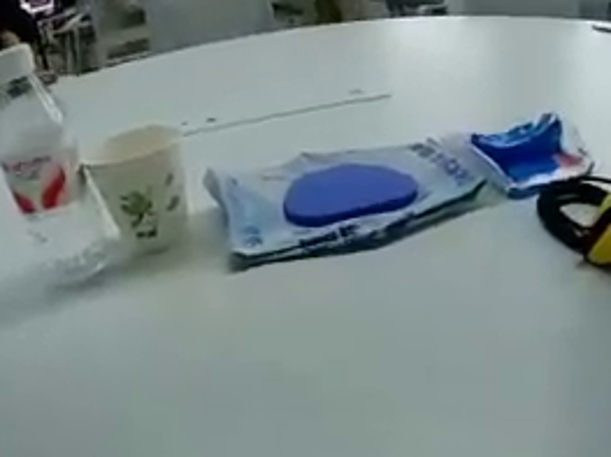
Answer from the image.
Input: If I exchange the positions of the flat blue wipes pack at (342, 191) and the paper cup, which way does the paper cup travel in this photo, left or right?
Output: right
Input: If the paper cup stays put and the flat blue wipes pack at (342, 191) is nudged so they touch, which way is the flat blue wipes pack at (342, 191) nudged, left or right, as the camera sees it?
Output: left
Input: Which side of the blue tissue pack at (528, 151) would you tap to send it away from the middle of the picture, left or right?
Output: left
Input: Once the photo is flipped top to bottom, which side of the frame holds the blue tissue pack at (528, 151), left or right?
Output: right
